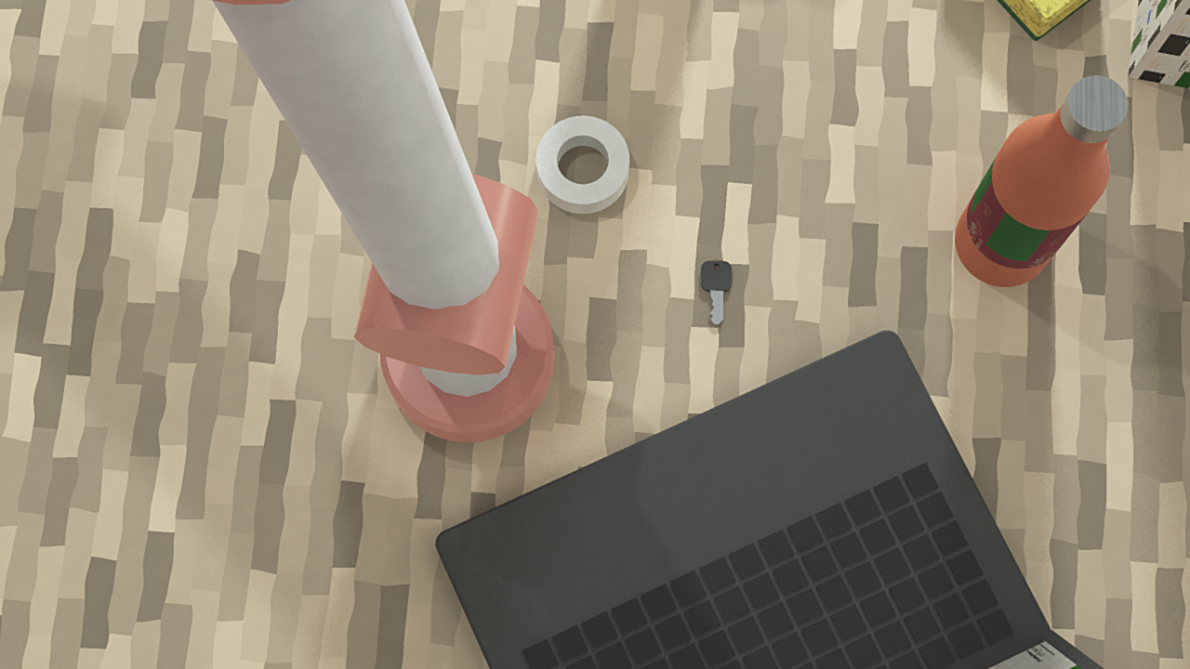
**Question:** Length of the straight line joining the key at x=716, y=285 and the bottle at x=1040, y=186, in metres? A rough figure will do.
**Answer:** Close to 0.23 m.

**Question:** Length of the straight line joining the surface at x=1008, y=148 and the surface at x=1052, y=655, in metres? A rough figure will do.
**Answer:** Close to 0.29 m.

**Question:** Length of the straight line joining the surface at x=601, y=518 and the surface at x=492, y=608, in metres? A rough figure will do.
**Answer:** Close to 0.08 m.

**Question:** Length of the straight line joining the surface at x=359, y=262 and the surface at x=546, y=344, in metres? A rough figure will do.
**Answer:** Close to 0.14 m.

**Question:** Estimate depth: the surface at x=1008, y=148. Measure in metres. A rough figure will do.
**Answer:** 1.05 m or so.

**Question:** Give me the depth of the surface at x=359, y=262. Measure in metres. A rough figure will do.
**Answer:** 1.19 m from the camera.

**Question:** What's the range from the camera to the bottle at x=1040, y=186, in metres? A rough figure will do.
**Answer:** Looks like 1.03 m.

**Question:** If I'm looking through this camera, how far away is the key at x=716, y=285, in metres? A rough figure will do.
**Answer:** 1.18 m.

